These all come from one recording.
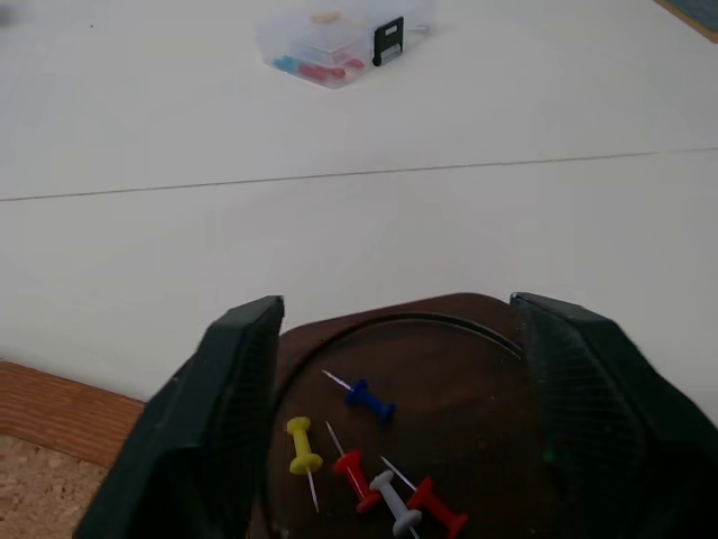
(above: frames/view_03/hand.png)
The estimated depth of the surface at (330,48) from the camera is 12.4 in.
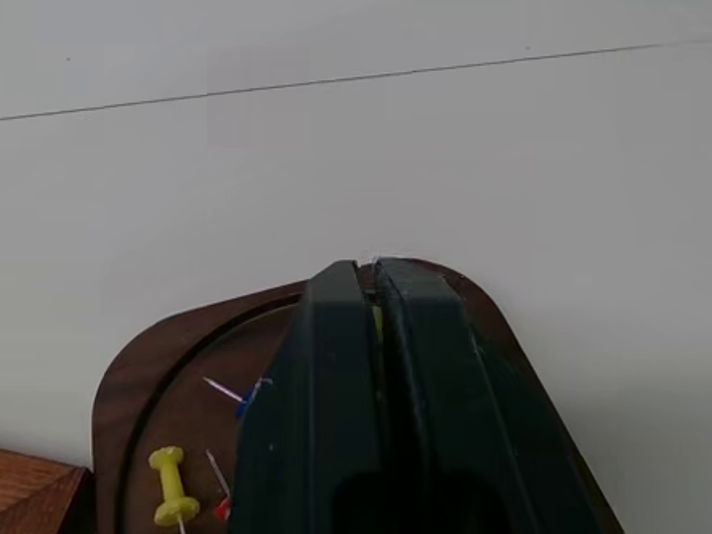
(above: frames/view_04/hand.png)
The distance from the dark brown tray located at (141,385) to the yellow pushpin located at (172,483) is 1.0 in.
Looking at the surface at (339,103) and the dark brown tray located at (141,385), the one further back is the surface at (339,103).
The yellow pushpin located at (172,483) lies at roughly 4.9 in from the camera.
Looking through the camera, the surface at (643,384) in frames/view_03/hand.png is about 2.5 in away.
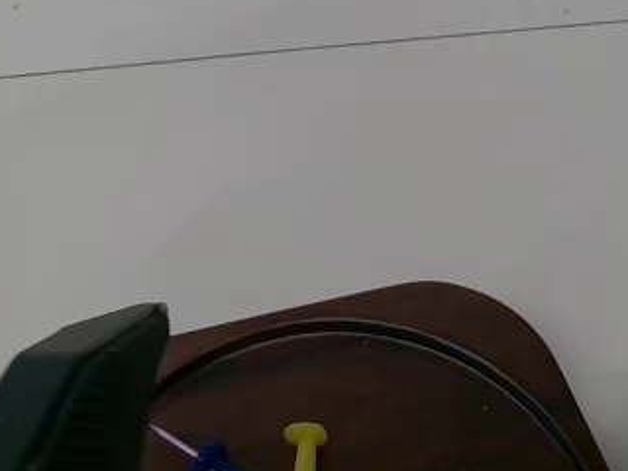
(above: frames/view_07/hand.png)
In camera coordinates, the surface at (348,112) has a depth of 8.0 in.
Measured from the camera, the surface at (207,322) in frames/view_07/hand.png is 6.5 in away.
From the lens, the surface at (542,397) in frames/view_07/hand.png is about 5.3 in away.
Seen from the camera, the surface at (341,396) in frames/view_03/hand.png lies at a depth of 5.4 in.
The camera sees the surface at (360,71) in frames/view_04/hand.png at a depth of 9.0 in.
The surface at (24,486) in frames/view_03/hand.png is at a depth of 4.8 in.
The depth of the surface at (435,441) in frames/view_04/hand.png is 2.4 in.
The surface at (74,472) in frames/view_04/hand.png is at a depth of 5.0 in.
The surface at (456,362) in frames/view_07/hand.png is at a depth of 5.6 in.
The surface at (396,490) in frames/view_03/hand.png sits 4.6 in from the camera.
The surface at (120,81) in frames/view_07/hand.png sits 8.4 in from the camera.
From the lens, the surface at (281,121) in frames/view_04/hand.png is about 8.3 in away.
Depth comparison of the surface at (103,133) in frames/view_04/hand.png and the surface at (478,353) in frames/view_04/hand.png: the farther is the surface at (103,133) in frames/view_04/hand.png.
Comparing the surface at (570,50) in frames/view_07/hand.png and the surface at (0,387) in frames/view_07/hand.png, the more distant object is the surface at (570,50) in frames/view_07/hand.png.
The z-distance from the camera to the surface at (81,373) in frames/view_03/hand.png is 6.0 in.
